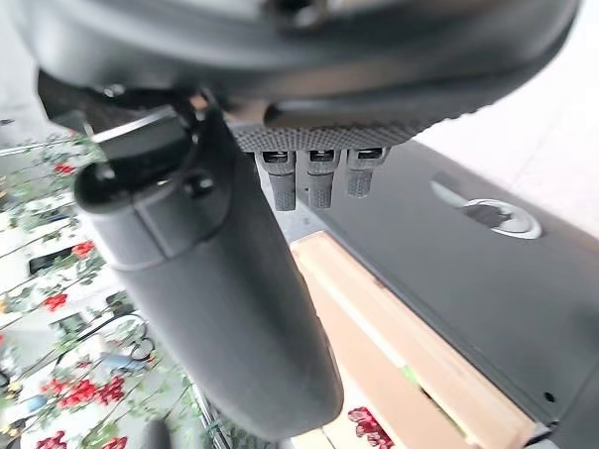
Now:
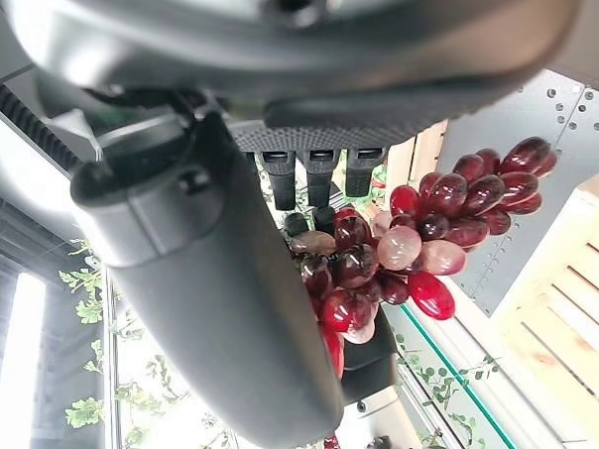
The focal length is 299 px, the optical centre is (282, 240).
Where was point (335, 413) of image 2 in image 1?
on the gripper
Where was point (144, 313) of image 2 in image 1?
on the gripper
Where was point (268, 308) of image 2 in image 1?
on the gripper
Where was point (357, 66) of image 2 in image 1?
on the gripper
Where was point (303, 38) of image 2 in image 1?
on the gripper
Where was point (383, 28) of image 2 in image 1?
on the gripper
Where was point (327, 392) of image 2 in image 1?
on the gripper
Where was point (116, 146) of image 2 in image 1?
on the gripper
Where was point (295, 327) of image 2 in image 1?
on the gripper
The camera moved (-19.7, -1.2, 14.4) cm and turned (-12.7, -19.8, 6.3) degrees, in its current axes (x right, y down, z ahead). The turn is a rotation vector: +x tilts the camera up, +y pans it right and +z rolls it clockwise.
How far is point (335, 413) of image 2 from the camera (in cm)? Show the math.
Match in image 1: it moves with the camera, so can't triangulate
Estimated depth ≈ 9.4 cm
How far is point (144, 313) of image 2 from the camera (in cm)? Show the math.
Match in image 1: it moves with the camera, so can't triangulate
Estimated depth ≈ 6.0 cm
